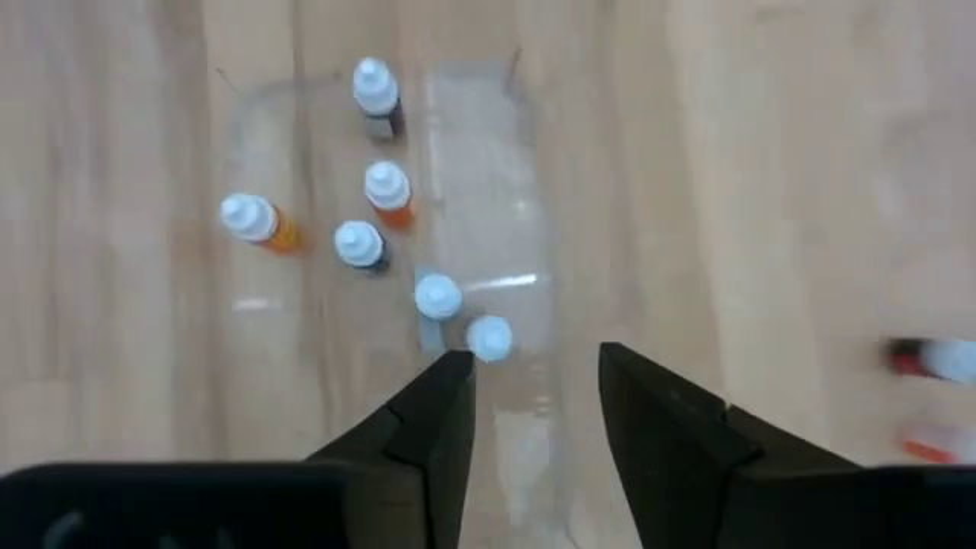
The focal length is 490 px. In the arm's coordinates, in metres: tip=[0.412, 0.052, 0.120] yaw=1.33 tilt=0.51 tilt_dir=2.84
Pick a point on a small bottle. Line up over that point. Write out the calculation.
Small bottle: pixel (255, 221)
Going straight down, the gripper lands at: (504, 357)
Gap right in the picture ≈ -0.098 m
Gap up in the picture ≈ 0.051 m
Picture right, in the arm's axes = (cos(yaw), sin(yaw)) = (cos(1.33), sin(1.33)) = (0.238, 0.971)
Picture up, in the arm's axes = (-sin(yaw), cos(yaw)) = (-0.971, 0.238)
Move = gap right * picture right + gap up * picture up = -0.098 * (0.238, 0.971) + 0.051 * (-0.971, 0.238) = (-0.073, -0.083) m
Goal = tip + move = (0.412, 0.052) + (-0.073, -0.083) = (0.339, -0.031) m
Length of the move = sqrt((-0.073)^2 + (-0.083)^2) = 0.111 m
Already lined up (within 0.02 m)? 0.111 >= 0.02, so no
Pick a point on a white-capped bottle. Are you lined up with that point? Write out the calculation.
White-capped bottle: pixel (360, 244)
Going straight down, the gripper lands at: (504, 357)
Gap right in the picture ≈ -0.057 m
Gap up in the picture ≈ 0.043 m
Picture right, in the arm's axes = (cos(yaw), sin(yaw)) = (cos(1.33), sin(1.33)) = (0.238, 0.971)
Picture up, in the arm's axes = (-sin(yaw), cos(yaw)) = (-0.971, 0.238)
Move = gap right * picture right + gap up * picture up = -0.057 * (0.238, 0.971) + 0.043 * (-0.971, 0.238) = (-0.055, -0.045) m
Goal = tip + move = (0.412, 0.052) + (-0.055, -0.045) = (0.357, 0.007) m
Length of the move = sqrt((-0.055)^2 + (-0.045)^2) = 0.071 m
Lined up (within 0.02 m)? 0.071 >= 0.02, so no
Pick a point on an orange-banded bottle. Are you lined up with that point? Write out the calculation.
Orange-banded bottle: pixel (385, 180)
Going straight down, the gripper lands at: (504, 357)
Gap right in the picture ≈ -0.048 m
Gap up in the picture ≈ 0.067 m
Picture right, in the arm's axes = (cos(yaw), sin(yaw)) = (cos(1.33), sin(1.33)) = (0.238, 0.971)
Picture up, in the arm's axes = (-sin(yaw), cos(yaw)) = (-0.971, 0.238)
Move = gap right * picture right + gap up * picture up = -0.048 * (0.238, 0.971) + 0.067 * (-0.971, 0.238) = (-0.076, -0.031) m
Goal = tip + move = (0.412, 0.052) + (-0.076, -0.031) = (0.336, 0.021) m
Length of the move = sqrt((-0.076)^2 + (-0.031)^2) = 0.082 m
Lined up (within 0.02 m)? 0.082 >= 0.02, so no
